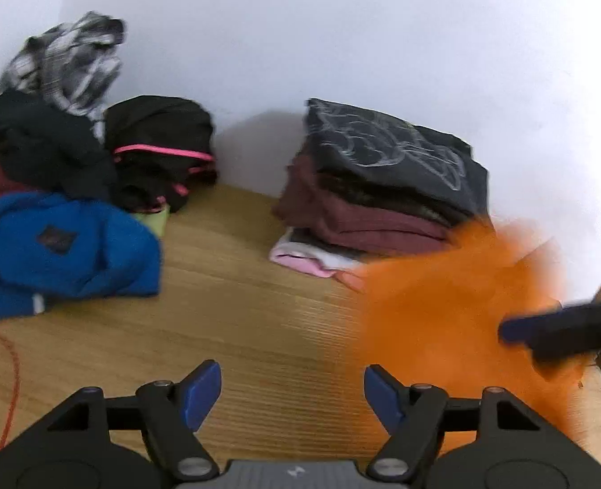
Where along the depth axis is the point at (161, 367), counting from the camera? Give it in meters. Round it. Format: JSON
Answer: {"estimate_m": 0.30}
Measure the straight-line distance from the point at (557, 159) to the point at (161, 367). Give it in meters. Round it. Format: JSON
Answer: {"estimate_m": 1.01}
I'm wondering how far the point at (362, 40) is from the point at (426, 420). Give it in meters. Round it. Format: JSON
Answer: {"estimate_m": 0.68}
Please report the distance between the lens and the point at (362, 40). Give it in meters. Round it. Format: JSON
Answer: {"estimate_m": 0.57}
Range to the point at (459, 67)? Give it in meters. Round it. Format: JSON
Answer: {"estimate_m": 0.59}
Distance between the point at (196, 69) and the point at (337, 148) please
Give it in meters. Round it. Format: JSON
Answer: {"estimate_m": 0.37}
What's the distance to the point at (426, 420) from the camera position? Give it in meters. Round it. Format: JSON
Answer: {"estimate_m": 0.07}
